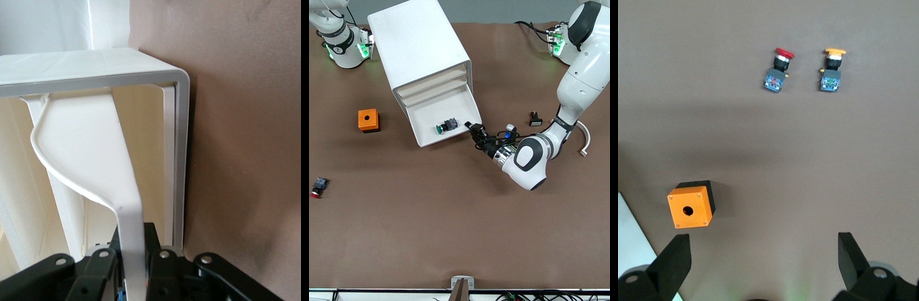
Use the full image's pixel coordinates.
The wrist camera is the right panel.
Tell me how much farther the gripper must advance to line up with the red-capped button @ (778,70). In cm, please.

That'd be 33.3 centimeters.

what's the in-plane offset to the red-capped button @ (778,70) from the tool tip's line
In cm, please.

0.9 centimeters right and 16.5 centimeters up to line up with the red-capped button @ (778,70).

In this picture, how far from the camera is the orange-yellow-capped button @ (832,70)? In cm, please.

It's about 47.4 centimeters away.

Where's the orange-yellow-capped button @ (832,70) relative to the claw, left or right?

Going by the photo, right.

